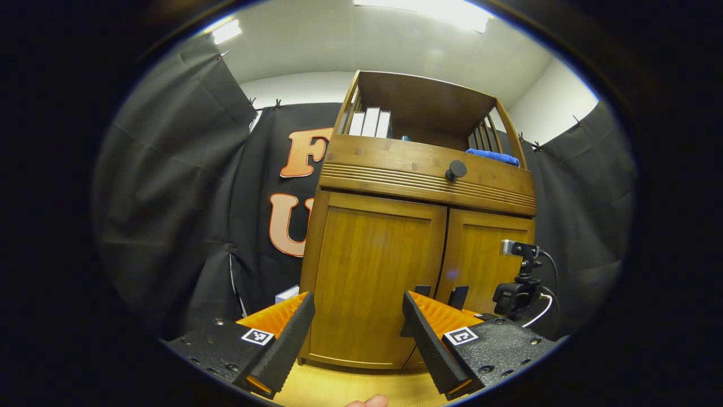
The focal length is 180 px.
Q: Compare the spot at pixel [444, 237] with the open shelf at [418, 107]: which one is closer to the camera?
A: The nearer one is the spot at pixel [444, 237].
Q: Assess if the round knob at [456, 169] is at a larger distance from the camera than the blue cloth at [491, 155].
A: no
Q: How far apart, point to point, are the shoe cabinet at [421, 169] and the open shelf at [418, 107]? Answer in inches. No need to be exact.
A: Just about 20in.
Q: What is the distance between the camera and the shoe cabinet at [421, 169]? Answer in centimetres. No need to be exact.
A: About 35cm from the camera.
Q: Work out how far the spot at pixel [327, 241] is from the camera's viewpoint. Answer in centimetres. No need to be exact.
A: It's 34cm away.
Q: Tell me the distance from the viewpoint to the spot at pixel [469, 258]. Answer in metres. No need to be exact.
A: Close to 0.30m.
